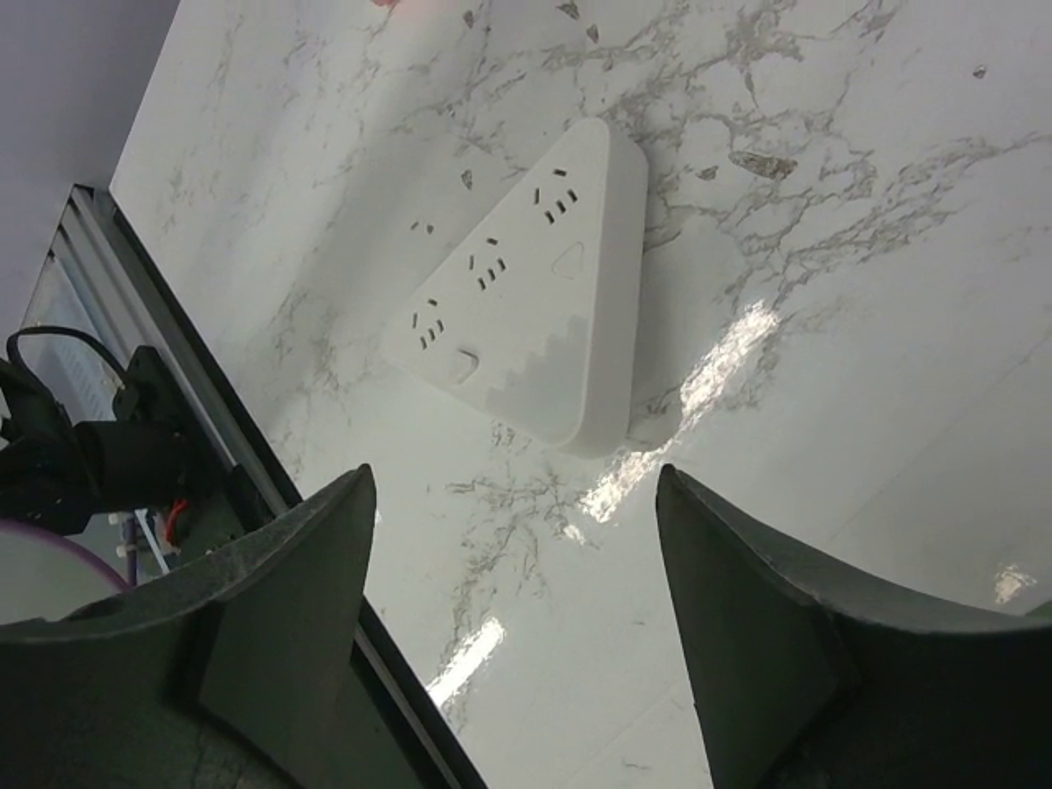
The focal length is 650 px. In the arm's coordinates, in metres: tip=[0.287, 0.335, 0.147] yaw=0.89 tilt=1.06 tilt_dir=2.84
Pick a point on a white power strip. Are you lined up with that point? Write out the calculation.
White power strip: at (520, 327)
Spot straight below the gripper: (699, 468)
Offset right in the image ≈ -0.058 m
Offset up in the image ≈ 0.057 m
Image right, in the arm's axes = (cos(yaw), sin(yaw)) = (cos(0.89), sin(0.89)) = (0.629, 0.777)
Image up, in the arm's axes = (-sin(yaw), cos(yaw)) = (-0.777, 0.629)
Move = offset right · image right + offset up · image up = -0.058 · (0.629, 0.777) + 0.057 · (-0.777, 0.629) = (-0.081, -0.009) m
Goal = tip + move = (0.287, 0.335) + (-0.081, -0.009) = (0.206, 0.326) m
Length of the move = √((-0.081)² + (-0.009)²) = 0.081 m
Lined up (within 0.02 m)? 0.081 ≥ 0.02, so no
